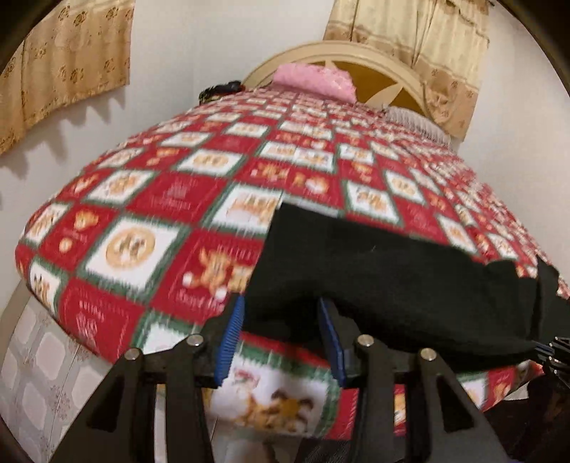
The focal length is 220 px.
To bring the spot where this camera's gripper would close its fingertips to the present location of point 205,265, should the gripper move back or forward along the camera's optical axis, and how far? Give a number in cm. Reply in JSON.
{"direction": "forward", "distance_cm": 4.7}

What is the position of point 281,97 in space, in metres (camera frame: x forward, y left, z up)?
(0.913, -0.012, 0.724)

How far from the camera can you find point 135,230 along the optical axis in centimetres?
18.9

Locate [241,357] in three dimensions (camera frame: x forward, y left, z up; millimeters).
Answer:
(131, 25, -77)

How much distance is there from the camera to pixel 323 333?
3.85 inches

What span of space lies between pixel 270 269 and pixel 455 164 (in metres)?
1.15

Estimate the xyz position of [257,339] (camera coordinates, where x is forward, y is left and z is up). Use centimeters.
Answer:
(14.2, 1.5, -6.7)

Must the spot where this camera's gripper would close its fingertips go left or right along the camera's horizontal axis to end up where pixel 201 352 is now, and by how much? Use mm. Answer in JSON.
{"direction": "left", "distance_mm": 29}

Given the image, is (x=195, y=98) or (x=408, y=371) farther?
(x=195, y=98)

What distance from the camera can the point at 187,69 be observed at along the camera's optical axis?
1312 mm

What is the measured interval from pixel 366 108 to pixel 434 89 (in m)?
0.76

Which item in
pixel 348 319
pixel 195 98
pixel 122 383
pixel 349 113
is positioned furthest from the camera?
pixel 195 98

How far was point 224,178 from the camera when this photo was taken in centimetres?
27.7

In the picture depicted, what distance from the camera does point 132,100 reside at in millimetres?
938

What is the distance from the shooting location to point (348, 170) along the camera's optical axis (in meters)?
0.36

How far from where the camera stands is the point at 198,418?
0.137ft

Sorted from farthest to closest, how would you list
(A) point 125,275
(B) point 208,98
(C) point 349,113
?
(B) point 208,98, (C) point 349,113, (A) point 125,275

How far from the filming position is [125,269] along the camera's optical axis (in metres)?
0.16

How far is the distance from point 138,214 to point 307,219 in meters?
0.18

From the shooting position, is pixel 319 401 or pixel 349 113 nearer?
pixel 319 401

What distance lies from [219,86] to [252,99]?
2.571 ft

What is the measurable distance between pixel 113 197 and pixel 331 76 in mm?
1494

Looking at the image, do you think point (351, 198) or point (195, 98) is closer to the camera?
point (351, 198)

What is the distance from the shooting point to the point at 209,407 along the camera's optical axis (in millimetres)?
106

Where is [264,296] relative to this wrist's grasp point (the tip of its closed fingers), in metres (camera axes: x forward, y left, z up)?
(0.004, 0.009, 0.001)

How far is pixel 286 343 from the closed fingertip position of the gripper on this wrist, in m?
0.04

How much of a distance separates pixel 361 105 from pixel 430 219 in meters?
1.45
